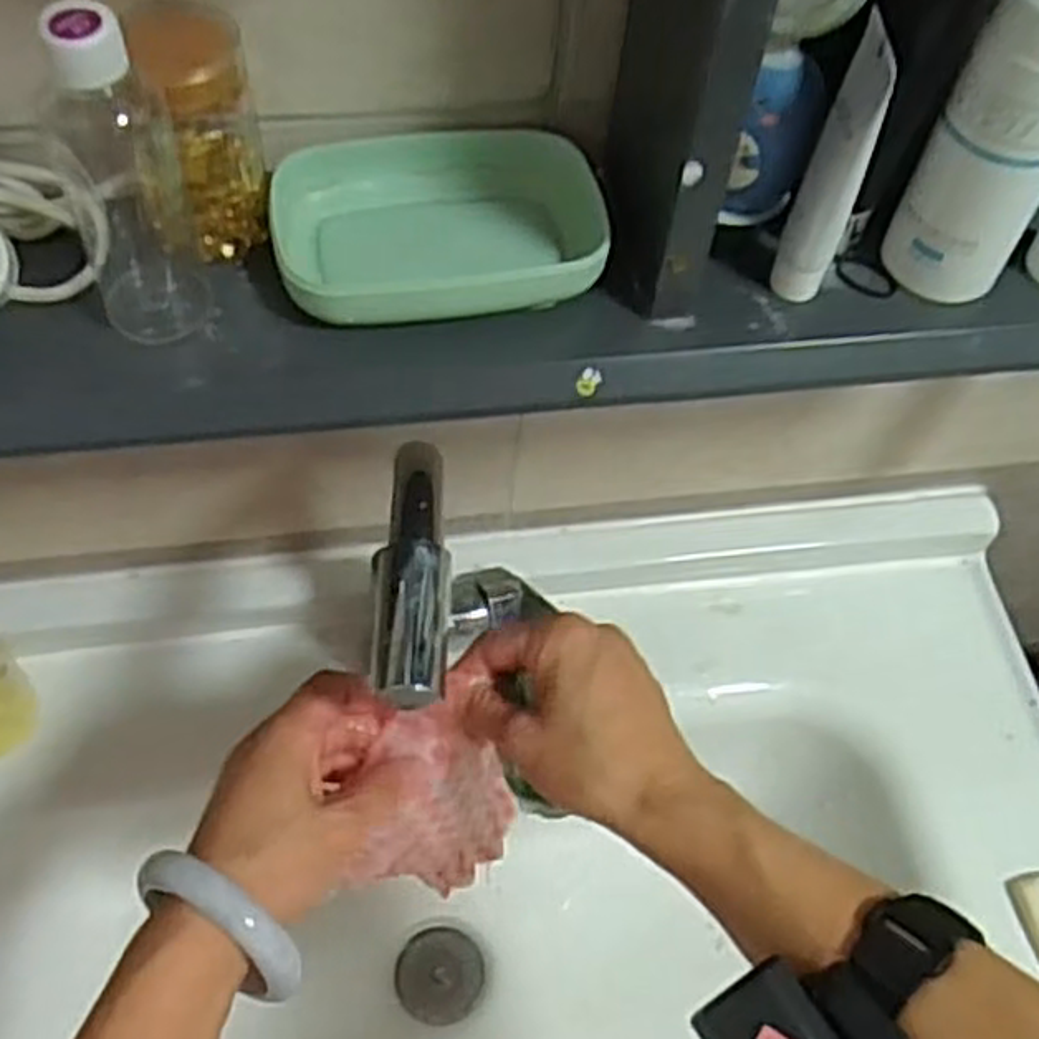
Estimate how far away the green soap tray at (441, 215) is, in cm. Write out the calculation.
Endpoints: (272, 244), (608, 210)
Physical size ~ 13.2 cm
Apparent size = sqrt((608 - 272)**2 + (244 - 210)**2) = 338 px
Focal length ~ 1110 px
Depth = focal length * physical size / apparent size = 1110 * 13.2 / 338 = 43.3 cm
